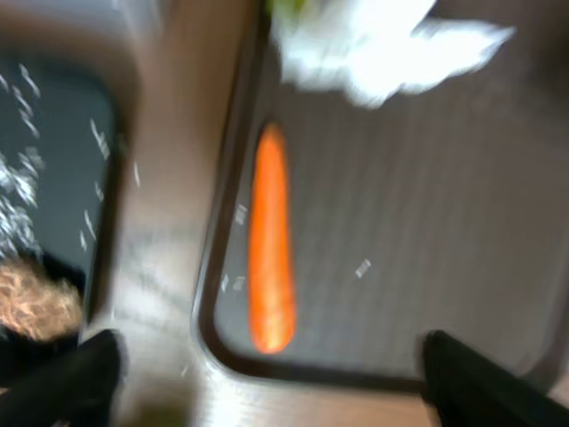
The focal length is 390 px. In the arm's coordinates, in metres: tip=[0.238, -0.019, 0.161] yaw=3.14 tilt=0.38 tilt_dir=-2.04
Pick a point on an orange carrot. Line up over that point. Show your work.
Orange carrot: pixel (269, 255)
Going straight down, the gripper lands at: (229, 234)
Offset right in the picture ~ 0.024 m
Offset up in the picture ~ -0.010 m
Picture right, in the arm's axes = (cos(yaw), sin(yaw)) = (cos(3.14), sin(3.14)) = (-1.000, 0.002)
Picture up, in the arm's axes = (-sin(yaw), cos(yaw)) = (-0.002, -1.000)
Move = offset right * picture right + offset up * picture up = 0.024 * (-1.000, 0.002) + (-0.010) * (-0.002, -1.000) = (-0.024, 0.010) m
Goal = tip + move = (0.238, -0.019) + (-0.024, 0.010) = (0.214, -0.009) m
Distance to move = sqrt((-0.024)**2 + 0.010**2) = 0.026 m
Lined up already (within 0.02 m)? 0.026 >= 0.02, so no
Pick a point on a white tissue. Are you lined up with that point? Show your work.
White tissue: pixel (362, 46)
Going straight down, the gripper lands at: (229, 234)
Offset right in the picture ~ 0.077 m
Offset up in the picture ~ 0.118 m
Picture right, in the arm's axes = (cos(yaw), sin(yaw)) = (cos(3.14), sin(3.14)) = (-1.000, 0.002)
Picture up, in the arm's axes = (-sin(yaw), cos(yaw)) = (-0.002, -1.000)
Move = offset right * picture right + offset up * picture up = 0.077 * (-1.000, 0.002) + 0.118 * (-0.002, -1.000) = (-0.077, -0.118) m
Goal = tip + move = (0.238, -0.019) + (-0.077, -0.118) = (0.161, -0.137) m
Distance to move = sqrt((-0.077)**2 + (-0.118)**2) = 0.141 m
Lined up (within 0.02 m)? 0.141 >= 0.02, so no
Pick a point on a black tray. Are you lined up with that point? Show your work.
Black tray: pixel (452, 184)
Going straight down, the gripper lands at: (229, 234)
Offset right in the picture ~ 0.164 m
Offset up in the picture ~ 0.034 m
Picture right, in the arm's axes = (cos(yaw), sin(yaw)) = (cos(3.14), sin(3.14)) = (-1.000, 0.002)
Picture up, in the arm's axes = (-sin(yaw), cos(yaw)) = (-0.002, -1.000)
Move = offset right * picture right + offset up * picture up = 0.164 * (-1.000, 0.002) + 0.034 * (-0.002, -1.000) = (-0.164, -0.034) m
Goal = tip + move = (0.238, -0.019) + (-0.164, -0.034) = (0.074, -0.053) m
Distance to move = sqrt((-0.164)**2 + (-0.034)**2) = 0.167 m
Lined up (within 0.02 m)? 0.167 >= 0.02, so no
